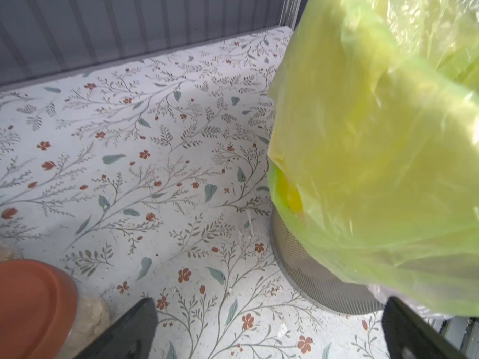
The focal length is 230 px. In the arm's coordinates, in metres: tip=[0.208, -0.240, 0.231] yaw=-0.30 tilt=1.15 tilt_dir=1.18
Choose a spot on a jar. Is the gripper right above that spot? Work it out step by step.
Jar: at (20, 319)
Spot straight below the gripper: (232, 351)
Error right in the picture ≈ -0.154 m
Error up in the picture ≈ 0.009 m
Picture right, in the arm's axes = (cos(yaw), sin(yaw)) = (cos(-0.30), sin(-0.30)) = (0.955, -0.296)
Picture up, in the arm's axes = (-sin(yaw), cos(yaw)) = (0.296, 0.955)
Move = error right · picture right + error up · picture up = -0.154 · (0.955, -0.296) + 0.009 · (0.296, 0.955) = (-0.144, 0.054) m
New position = tip + move = (0.208, -0.240) + (-0.144, 0.054) = (0.064, -0.186) m
Length of the move = √((-0.144)² + 0.054²) = 0.154 m
Lined up (within 0.02 m)? 0.154 ≥ 0.02, so no
